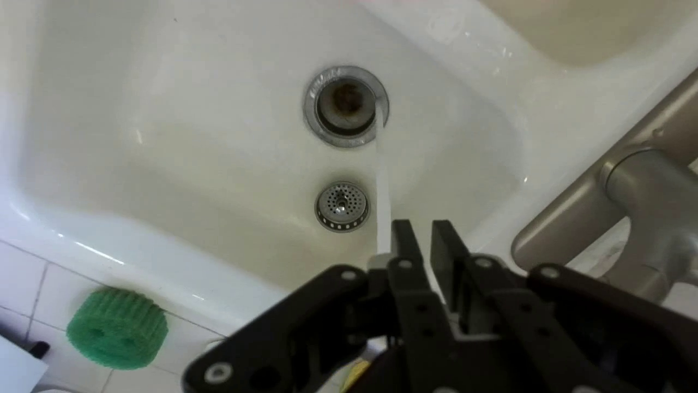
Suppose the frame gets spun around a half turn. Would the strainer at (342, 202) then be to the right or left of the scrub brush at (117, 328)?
Left.
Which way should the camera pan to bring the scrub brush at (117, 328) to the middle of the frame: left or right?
Left.
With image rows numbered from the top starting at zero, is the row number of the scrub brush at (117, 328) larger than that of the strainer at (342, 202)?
Yes.
